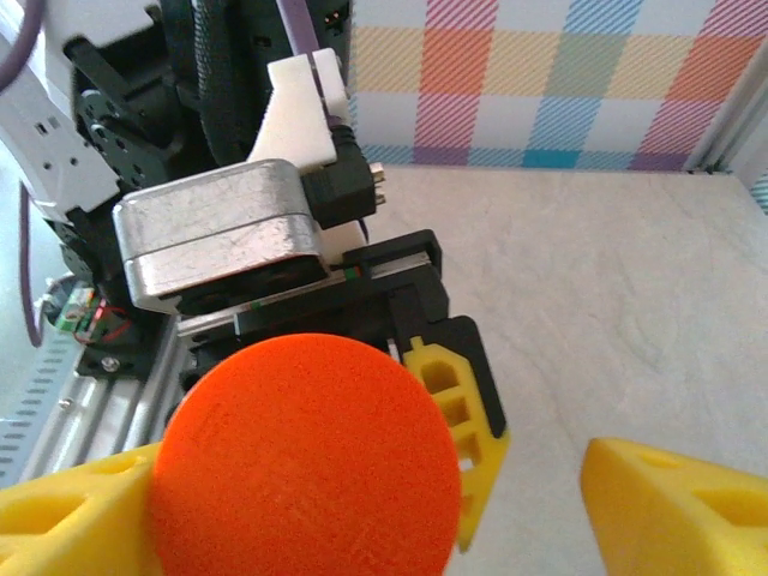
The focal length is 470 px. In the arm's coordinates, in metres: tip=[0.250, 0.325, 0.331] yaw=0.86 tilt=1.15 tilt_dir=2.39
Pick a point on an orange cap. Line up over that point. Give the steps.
Orange cap: at (307, 456)
Going straight down, the gripper lands at: (385, 467)
Gap right in the image ≈ -0.014 m
Gap up in the image ≈ -0.005 m, after correcting for the viewing angle (in raw pixels, the point is above the landing spot)
Image right, in the arm's axes = (cos(yaw), sin(yaw)) = (cos(0.86), sin(0.86)) = (0.652, 0.758)
Image up, in the arm's axes = (-sin(yaw), cos(yaw)) = (-0.758, 0.652)
Move = gap right × image right + gap up × image up = -0.014 × (0.652, 0.758) + (-0.005) × (-0.758, 0.652) = (-0.005, -0.014) m
Target = tip + move = (0.250, 0.325) + (-0.005, -0.014) = (0.245, 0.311) m
Distance to move = √((-0.005)² + (-0.014)²) = 0.015 m
Lined up before moving (within 0.02 m)? 0.015 < 0.02, so yes
